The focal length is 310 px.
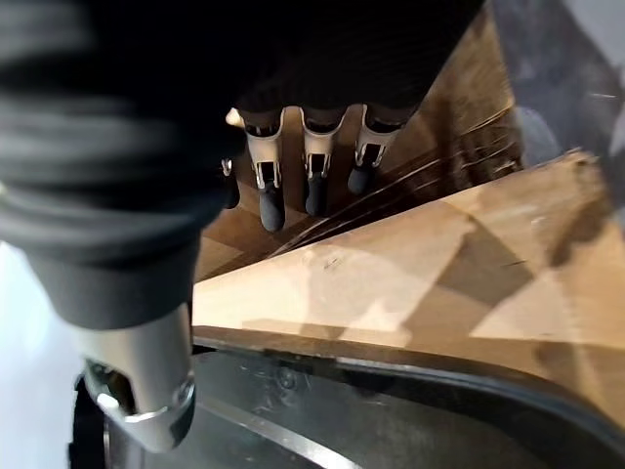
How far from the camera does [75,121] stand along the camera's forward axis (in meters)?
0.051

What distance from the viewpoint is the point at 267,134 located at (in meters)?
0.143

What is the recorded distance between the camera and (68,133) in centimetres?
5.1

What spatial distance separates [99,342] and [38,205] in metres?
0.041

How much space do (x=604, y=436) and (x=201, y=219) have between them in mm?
144

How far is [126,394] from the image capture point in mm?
94

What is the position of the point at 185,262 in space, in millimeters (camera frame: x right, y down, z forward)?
(-30, 3, 83)

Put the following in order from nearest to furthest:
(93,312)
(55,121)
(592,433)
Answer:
(55,121) < (93,312) < (592,433)

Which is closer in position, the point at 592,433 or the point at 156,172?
the point at 156,172

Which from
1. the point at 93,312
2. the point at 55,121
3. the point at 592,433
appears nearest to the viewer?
the point at 55,121

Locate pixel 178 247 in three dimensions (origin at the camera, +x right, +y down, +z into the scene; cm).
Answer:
(-3.0, 0.0, 7.8)

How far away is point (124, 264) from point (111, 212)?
1.1cm

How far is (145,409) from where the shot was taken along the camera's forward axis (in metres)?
0.100

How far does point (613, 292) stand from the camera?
0.115 metres

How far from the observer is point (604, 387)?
0.113 metres

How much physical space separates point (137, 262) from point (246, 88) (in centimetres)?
4.5

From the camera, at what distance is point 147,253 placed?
62 mm

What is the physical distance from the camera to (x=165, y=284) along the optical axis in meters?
0.080

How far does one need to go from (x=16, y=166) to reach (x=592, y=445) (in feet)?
0.568

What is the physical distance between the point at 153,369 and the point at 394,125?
0.412 feet

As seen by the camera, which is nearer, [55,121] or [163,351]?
[55,121]

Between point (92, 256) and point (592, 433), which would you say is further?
point (592, 433)

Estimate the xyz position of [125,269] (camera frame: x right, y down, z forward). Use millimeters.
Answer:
(-35, 4, 64)
